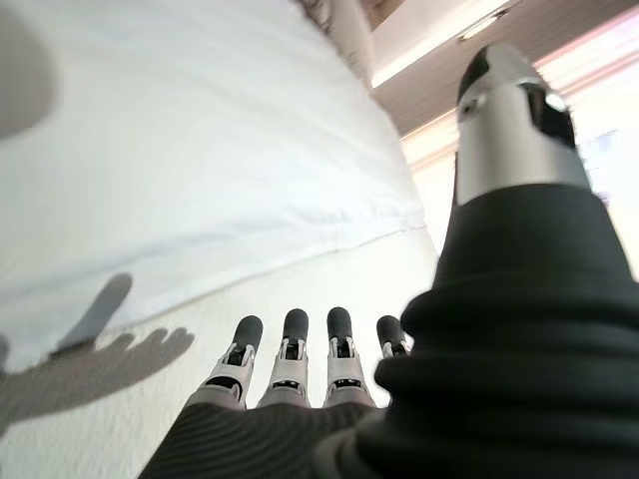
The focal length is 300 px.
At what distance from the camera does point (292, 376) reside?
10.0 centimetres

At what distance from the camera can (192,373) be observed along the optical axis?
270mm
